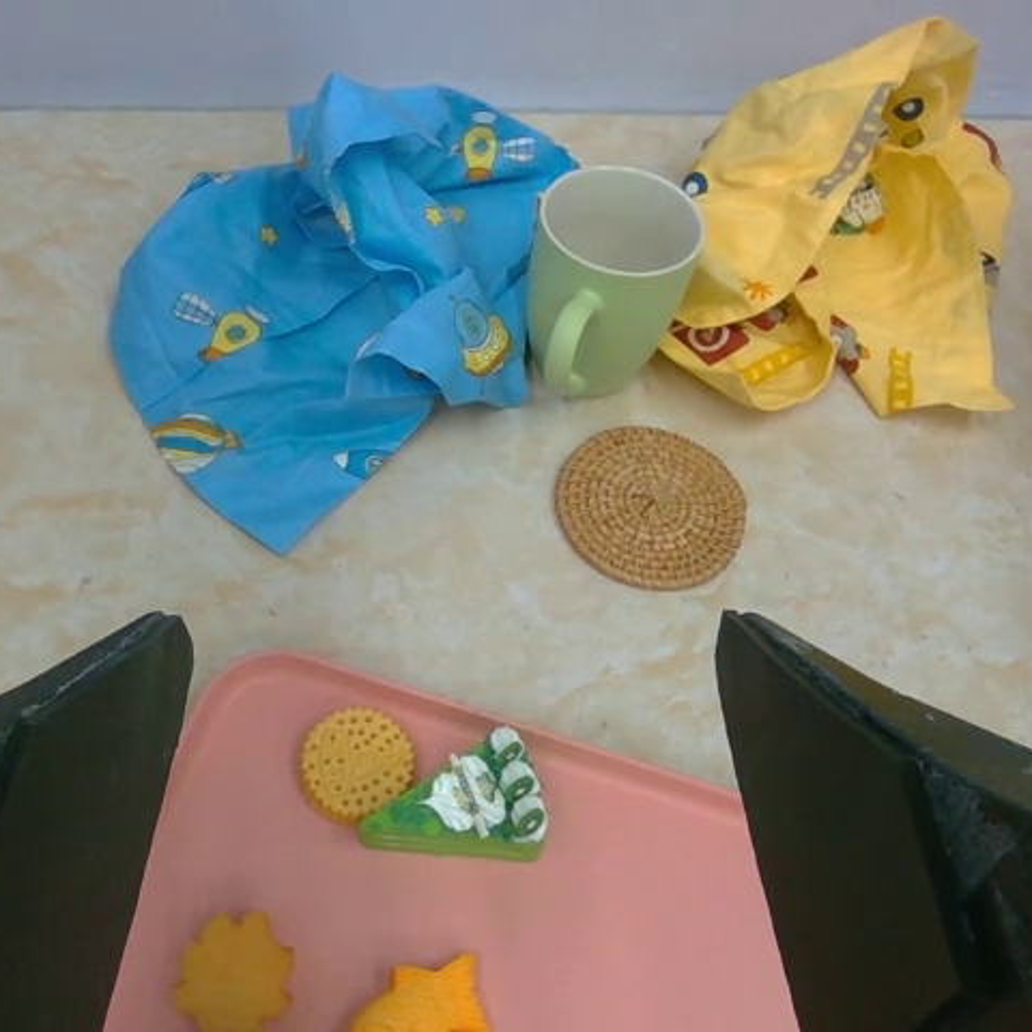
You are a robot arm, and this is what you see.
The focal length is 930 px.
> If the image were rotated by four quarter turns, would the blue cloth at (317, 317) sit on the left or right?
Left
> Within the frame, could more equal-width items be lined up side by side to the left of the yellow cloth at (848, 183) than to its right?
Yes
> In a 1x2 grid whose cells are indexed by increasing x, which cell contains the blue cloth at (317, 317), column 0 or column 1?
Column 0
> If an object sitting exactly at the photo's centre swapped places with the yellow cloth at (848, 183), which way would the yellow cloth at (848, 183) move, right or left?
Left
